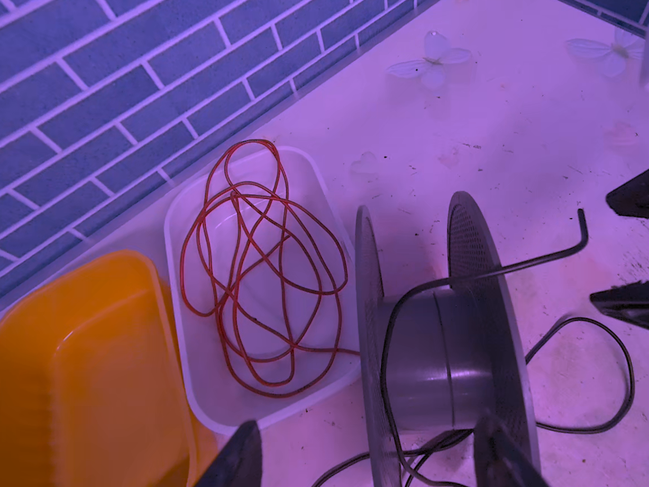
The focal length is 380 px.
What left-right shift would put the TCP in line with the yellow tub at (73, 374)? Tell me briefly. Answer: Something like 292mm to the left.
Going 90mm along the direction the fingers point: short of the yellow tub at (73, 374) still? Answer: yes
